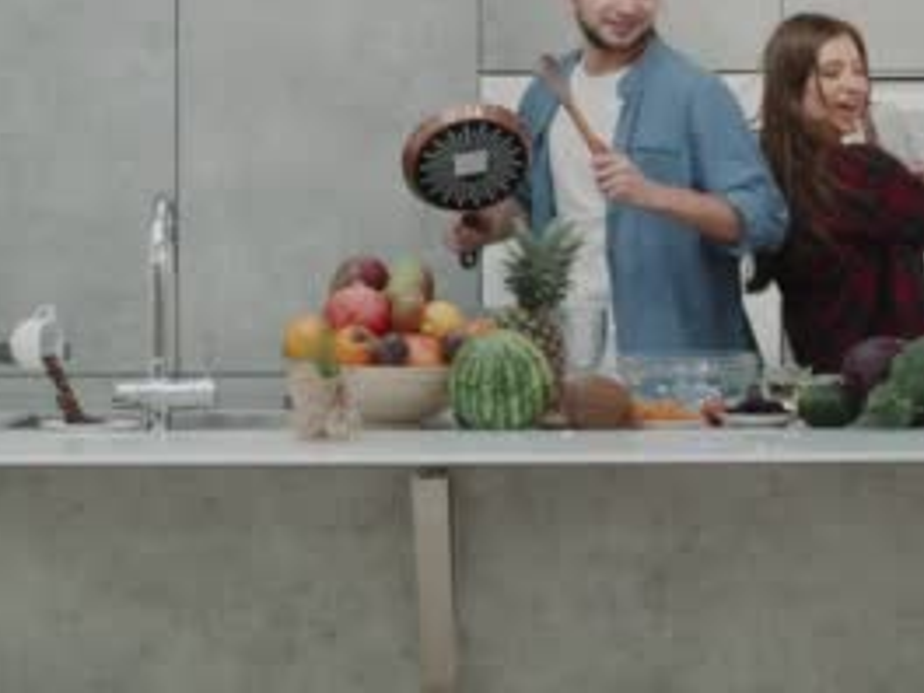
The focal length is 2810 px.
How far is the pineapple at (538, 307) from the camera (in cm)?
432.4
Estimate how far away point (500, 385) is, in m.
4.168
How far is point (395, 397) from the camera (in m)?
4.207
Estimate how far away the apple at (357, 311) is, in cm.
428.1
